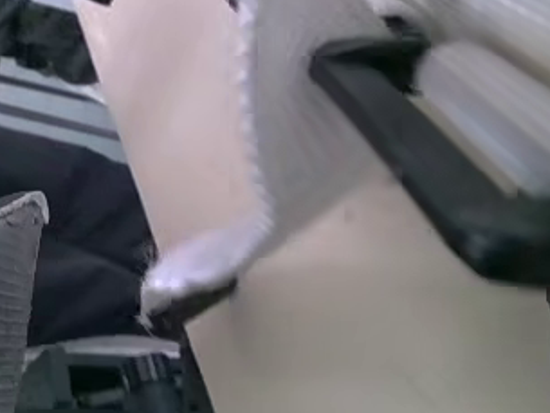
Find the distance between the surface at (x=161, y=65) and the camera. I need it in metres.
0.223 metres.
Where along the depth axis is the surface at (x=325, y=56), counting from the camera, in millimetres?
67 millimetres.
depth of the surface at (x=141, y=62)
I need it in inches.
9.1 inches.
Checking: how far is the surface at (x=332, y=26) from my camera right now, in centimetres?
7.1 centimetres.
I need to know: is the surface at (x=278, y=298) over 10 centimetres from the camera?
Yep.
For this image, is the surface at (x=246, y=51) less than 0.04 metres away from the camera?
Nope.
